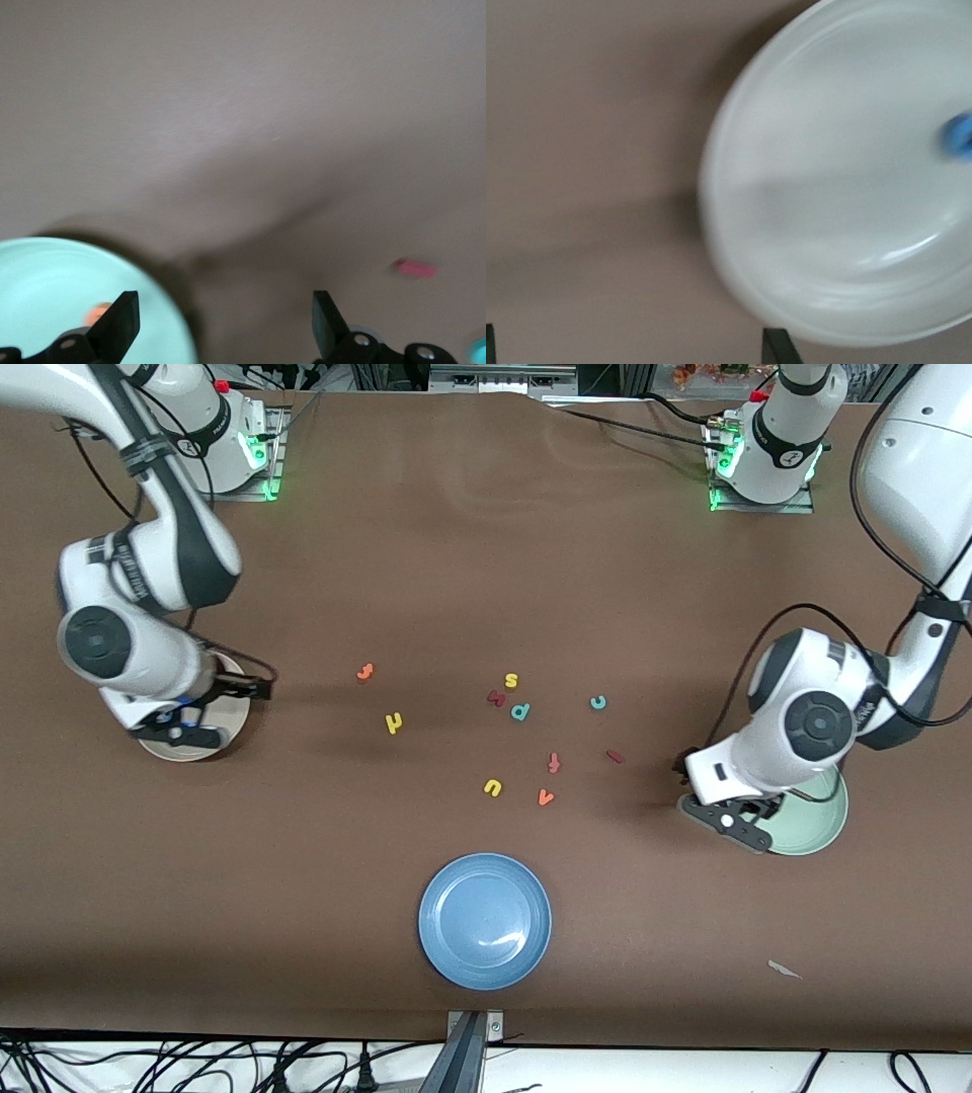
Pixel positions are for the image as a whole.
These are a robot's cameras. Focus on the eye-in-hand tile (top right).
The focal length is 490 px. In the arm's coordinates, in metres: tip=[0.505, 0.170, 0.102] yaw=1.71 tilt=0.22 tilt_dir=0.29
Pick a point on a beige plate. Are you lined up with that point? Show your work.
Beige plate: at (891, 154)
Spot straight below the gripper: (635, 207)
Gap right in the image ≈ 0.135 m
Gap up in the image ≈ 0.029 m
Image right, in the arm's axes = (cos(yaw), sin(yaw)) = (cos(1.71), sin(1.71)) = (-0.139, 0.990)
Image up, in the arm's axes = (-sin(yaw), cos(yaw)) = (-0.990, -0.139)
Move = gap right · image right + gap up · image up = 0.135 · (-0.139, 0.990) + 0.029 · (-0.990, -0.139) = (-0.047, 0.130) m
Target = tip + move = (0.505, 0.170) + (-0.047, 0.130) = (0.458, 0.300) m
Length of the move = √((-0.047)² + 0.130²) = 0.138 m
Lined up (within 0.02 m)? 0.138 ≥ 0.02, so no
